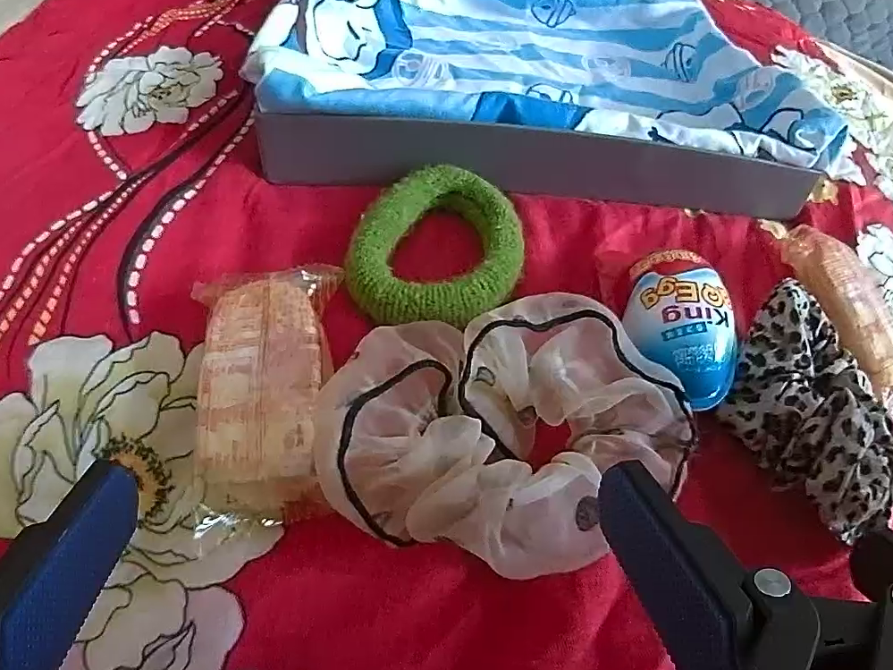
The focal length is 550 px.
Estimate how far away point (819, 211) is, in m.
0.245
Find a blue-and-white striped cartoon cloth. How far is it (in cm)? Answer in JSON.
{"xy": [413, 8], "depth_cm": 36.7}
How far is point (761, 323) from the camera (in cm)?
16.9
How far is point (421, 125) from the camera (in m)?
0.227
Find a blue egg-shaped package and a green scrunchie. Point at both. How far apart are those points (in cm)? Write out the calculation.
Blue egg-shaped package: pixel (681, 323), depth ≈ 16.5 cm
Green scrunchie: pixel (388, 299), depth ≈ 19.9 cm
Difference in the image plane ≈ 9.8 cm
Depth difference = 19.9 - 16.5 = 3.4 cm
Total distance = √(difference in the image plane² + depth difference²) = √(9.8² + 3.4²) = 10.4 cm
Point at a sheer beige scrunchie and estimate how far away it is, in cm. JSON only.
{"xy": [427, 419], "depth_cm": 14.8}
